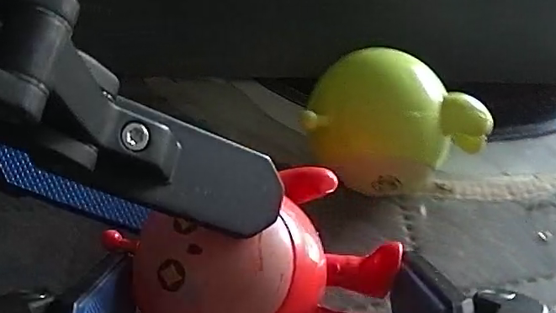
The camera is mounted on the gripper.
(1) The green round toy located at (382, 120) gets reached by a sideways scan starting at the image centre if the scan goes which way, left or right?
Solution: right
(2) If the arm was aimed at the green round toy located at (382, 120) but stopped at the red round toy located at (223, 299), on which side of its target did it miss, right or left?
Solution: left
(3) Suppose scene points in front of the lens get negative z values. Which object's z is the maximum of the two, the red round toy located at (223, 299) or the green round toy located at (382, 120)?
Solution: the red round toy
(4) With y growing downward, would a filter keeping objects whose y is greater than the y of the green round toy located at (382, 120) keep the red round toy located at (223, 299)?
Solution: yes
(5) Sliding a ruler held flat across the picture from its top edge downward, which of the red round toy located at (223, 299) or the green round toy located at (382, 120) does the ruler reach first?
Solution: the green round toy
